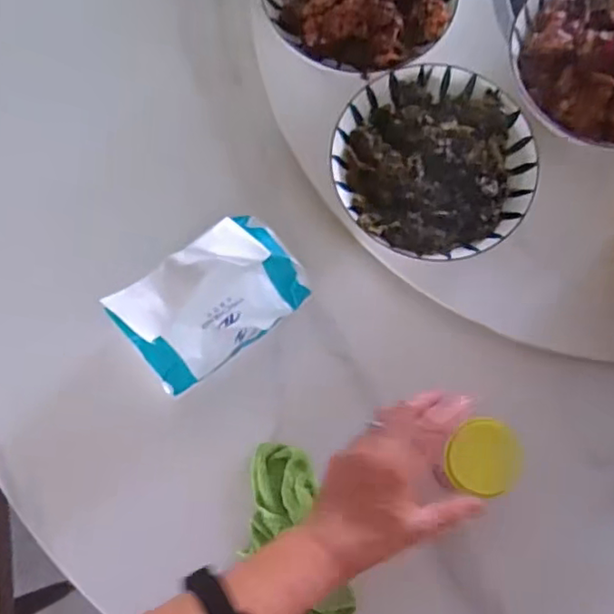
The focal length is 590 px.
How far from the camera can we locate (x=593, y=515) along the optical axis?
0.528 m

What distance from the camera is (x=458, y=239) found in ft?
1.744

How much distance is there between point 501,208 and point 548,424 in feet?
0.686

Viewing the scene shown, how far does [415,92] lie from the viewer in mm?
579

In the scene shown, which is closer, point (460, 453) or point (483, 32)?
point (460, 453)

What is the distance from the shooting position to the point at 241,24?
0.656m

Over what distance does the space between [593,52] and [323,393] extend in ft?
1.279

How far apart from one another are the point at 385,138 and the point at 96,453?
39.2 cm

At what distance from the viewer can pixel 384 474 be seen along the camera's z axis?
0.397m

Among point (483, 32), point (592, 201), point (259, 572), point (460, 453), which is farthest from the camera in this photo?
point (483, 32)

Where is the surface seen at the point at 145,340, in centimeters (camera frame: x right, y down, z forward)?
(-13.2, 3.1, 49.5)

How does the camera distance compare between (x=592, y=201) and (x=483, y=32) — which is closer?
(x=592, y=201)

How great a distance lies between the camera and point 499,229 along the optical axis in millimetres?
535

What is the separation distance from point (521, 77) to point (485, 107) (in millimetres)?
46

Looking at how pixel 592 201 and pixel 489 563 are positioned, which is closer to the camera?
pixel 489 563

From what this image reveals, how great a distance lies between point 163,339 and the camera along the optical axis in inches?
19.40

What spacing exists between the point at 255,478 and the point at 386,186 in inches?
11.17

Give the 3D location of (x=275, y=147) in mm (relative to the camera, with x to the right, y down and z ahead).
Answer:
(-29, -151, 618)

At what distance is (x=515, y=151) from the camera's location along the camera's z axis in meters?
0.561

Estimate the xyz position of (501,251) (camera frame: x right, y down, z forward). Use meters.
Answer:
(0.189, -0.049, 0.578)

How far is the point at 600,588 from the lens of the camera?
49.2cm

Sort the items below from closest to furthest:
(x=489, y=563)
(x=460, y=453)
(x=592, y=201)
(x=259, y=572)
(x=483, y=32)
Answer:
(x=259, y=572) < (x=460, y=453) < (x=489, y=563) < (x=592, y=201) < (x=483, y=32)

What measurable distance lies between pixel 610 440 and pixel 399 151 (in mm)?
336
